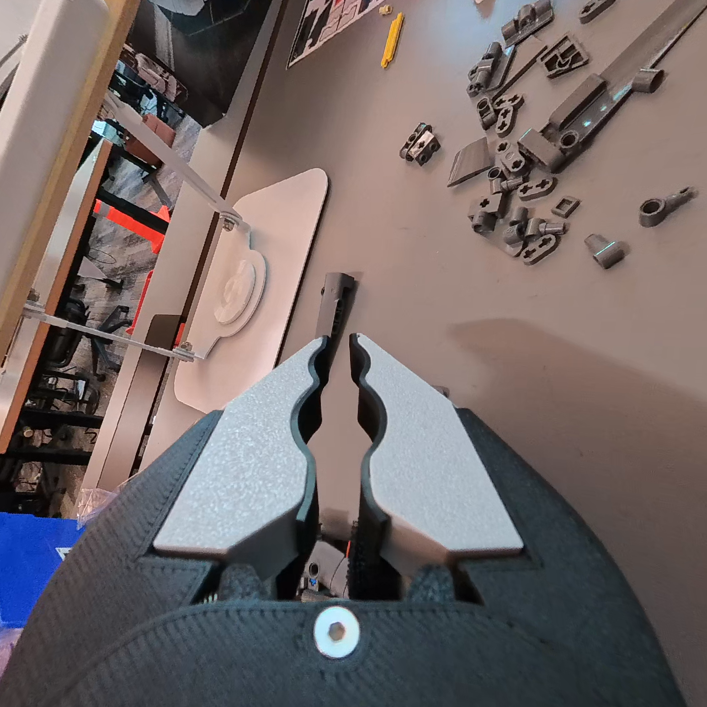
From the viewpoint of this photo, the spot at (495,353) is 17.5 centimeters away.
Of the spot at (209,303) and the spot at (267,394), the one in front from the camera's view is the spot at (267,394).
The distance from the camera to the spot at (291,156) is 36.6 centimeters.
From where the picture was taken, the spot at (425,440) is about 8.5 centimeters away.
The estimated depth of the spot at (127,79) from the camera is 300.4 centimeters.
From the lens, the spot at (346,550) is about 18.3 centimeters away.
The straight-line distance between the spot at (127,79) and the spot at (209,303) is 374.8 centimeters.
